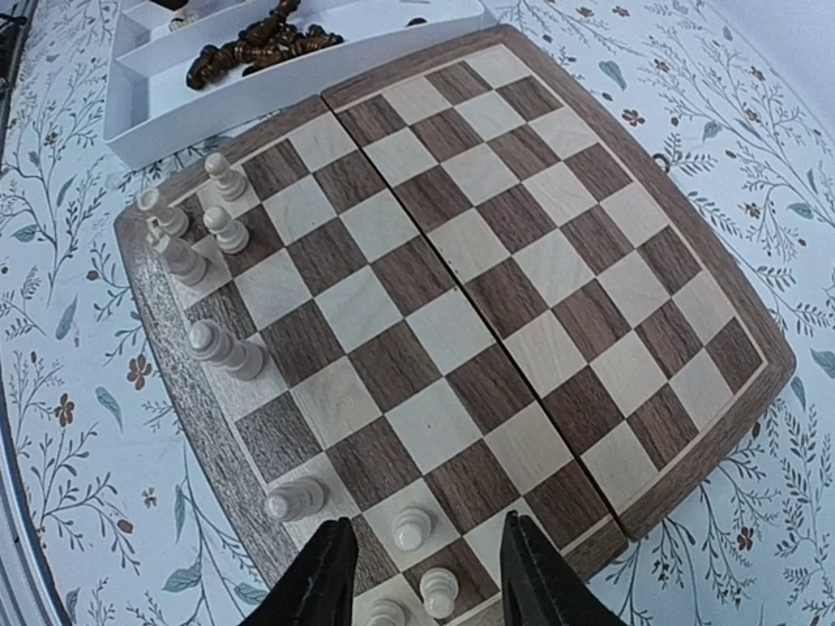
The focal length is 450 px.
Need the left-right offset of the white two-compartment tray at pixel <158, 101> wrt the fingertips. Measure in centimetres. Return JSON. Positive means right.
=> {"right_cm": -19.6}
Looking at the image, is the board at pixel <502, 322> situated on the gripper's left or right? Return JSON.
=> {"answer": "right"}
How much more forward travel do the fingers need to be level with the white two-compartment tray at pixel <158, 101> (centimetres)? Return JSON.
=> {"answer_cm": 24.9}
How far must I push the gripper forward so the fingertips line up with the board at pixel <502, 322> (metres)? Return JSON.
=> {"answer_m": 0.111}
